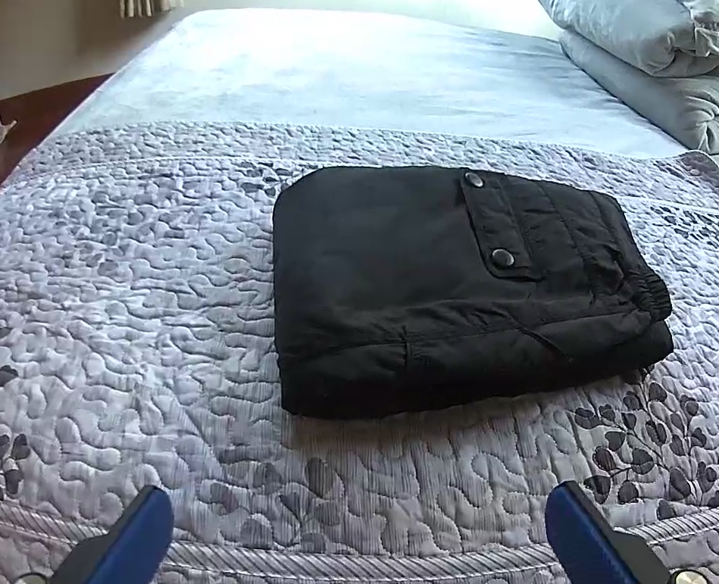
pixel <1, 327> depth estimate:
35.2 cm
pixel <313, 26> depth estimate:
117.5 cm
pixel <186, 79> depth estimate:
86.0 cm
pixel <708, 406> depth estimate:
34.6 cm
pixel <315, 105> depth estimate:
78.8 cm
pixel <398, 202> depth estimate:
38.0 cm
